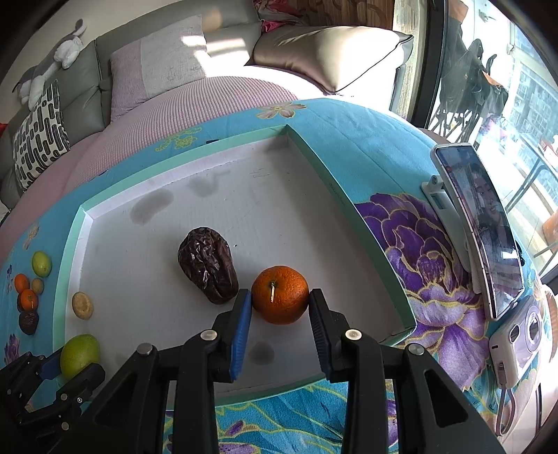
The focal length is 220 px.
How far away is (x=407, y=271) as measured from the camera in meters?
0.14

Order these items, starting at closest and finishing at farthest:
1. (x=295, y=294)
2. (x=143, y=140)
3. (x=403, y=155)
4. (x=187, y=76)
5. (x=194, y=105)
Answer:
(x=295, y=294)
(x=403, y=155)
(x=143, y=140)
(x=194, y=105)
(x=187, y=76)

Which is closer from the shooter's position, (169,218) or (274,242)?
(274,242)

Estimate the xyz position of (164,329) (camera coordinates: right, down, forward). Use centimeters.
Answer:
(-8.7, 6.8, 13.7)

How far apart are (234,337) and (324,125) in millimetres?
290

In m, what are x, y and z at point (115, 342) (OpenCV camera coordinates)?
(-0.141, 0.089, 0.129)

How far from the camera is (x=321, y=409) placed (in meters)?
0.10

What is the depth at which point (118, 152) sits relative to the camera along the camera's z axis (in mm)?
334

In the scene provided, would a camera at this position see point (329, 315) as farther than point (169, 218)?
No

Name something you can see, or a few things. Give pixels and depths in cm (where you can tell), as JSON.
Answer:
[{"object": "phone", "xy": [478, 227]}, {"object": "small orange", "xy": [280, 299], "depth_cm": 11.4}, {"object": "dark wrinkled date", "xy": [208, 264], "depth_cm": 13.5}]

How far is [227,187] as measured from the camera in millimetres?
211

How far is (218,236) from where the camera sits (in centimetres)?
14.4

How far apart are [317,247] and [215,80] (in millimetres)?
589

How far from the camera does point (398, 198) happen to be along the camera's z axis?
0.18m

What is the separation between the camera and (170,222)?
19.3 cm

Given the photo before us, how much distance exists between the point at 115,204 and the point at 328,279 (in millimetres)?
267

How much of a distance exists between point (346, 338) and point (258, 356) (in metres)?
0.07

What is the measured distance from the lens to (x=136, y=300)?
15.1 cm
